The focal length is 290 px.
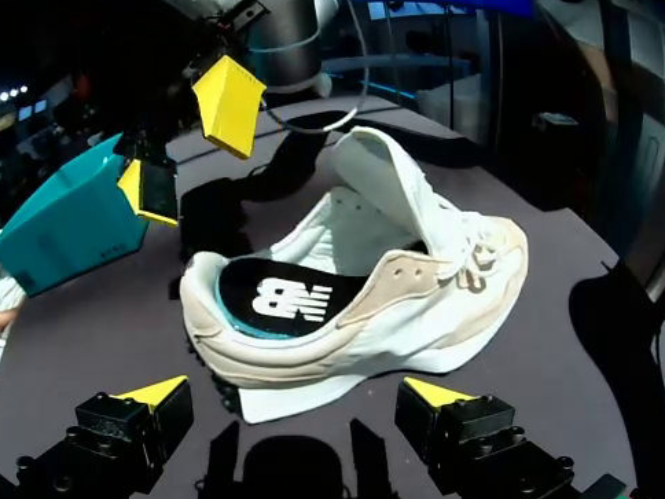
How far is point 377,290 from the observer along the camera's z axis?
0.14 metres

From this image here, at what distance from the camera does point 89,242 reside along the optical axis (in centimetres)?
32.6

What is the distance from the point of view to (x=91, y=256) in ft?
1.11

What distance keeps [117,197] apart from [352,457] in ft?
1.41

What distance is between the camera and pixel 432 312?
0.17 meters

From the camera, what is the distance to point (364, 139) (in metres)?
0.14

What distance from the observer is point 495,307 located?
0.633 feet

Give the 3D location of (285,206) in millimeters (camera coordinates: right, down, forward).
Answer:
(-65, -60, 399)

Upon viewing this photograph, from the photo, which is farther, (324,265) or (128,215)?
(128,215)

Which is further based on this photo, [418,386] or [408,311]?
[408,311]

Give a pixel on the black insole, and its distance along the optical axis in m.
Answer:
(274, 294), 0.164 m

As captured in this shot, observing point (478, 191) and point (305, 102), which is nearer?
point (478, 191)

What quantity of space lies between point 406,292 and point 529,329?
165 millimetres

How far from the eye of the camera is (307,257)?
198 millimetres

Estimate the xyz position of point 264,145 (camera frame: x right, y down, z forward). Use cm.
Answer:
(-14.8, -23.9, 61.8)

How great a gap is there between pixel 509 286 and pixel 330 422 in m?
0.17

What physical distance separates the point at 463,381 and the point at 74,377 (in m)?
0.39

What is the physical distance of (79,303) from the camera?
0.980 ft
